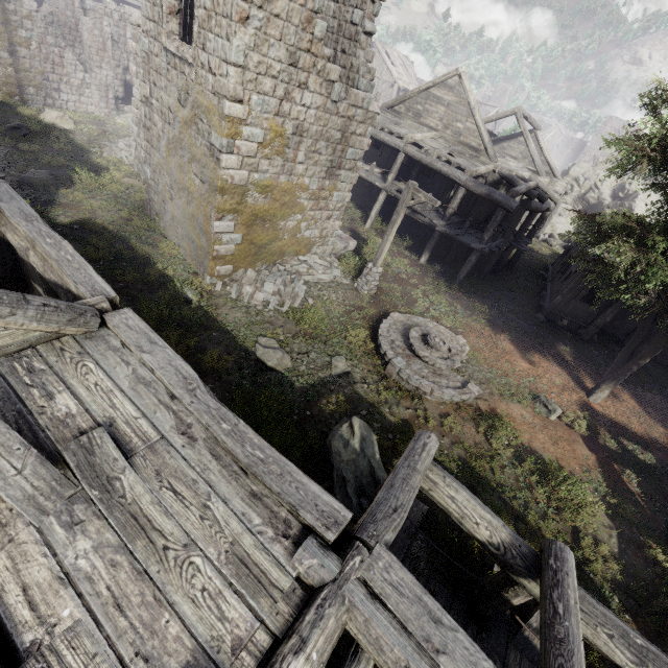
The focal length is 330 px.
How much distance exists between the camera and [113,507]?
312 centimetres

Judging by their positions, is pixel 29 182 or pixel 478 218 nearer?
pixel 29 182

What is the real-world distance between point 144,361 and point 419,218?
17346 mm

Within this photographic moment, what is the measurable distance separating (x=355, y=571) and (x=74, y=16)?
3660cm

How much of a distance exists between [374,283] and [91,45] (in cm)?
2450

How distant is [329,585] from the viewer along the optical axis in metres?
3.10

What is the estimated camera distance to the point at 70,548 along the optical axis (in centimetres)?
289

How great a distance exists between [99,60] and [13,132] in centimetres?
898

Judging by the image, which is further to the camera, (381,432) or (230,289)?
(230,289)

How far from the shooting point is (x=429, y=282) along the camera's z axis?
17.6m

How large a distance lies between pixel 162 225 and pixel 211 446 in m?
13.0

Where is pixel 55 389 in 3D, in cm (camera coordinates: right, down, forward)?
(-325, 65, 390)

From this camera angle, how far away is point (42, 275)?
584 cm

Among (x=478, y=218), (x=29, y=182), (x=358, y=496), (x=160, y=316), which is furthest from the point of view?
(x=478, y=218)

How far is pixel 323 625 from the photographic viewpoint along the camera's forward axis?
2857 millimetres

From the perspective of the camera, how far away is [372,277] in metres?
14.4

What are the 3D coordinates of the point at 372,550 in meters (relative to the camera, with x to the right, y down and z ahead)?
(0.39, 2.22, 3.42)

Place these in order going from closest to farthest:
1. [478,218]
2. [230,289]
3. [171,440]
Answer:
[171,440] < [230,289] < [478,218]

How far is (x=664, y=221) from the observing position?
34.3 ft

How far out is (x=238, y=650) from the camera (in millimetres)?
2705

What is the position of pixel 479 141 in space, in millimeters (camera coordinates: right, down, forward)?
(7867, -10405, 18047)

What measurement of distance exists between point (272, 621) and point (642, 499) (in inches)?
481

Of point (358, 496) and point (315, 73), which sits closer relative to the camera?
point (358, 496)
